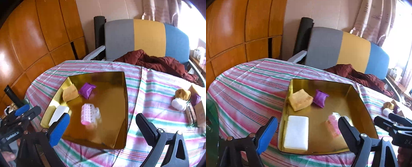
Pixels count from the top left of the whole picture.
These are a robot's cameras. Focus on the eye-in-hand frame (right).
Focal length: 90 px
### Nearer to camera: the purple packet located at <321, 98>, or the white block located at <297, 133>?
white block

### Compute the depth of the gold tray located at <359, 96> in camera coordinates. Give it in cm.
30.8

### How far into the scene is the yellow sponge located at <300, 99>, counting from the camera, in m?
0.287

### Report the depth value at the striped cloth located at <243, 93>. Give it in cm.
31.0

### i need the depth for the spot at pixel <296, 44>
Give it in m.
1.094

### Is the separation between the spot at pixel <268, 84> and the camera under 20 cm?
No

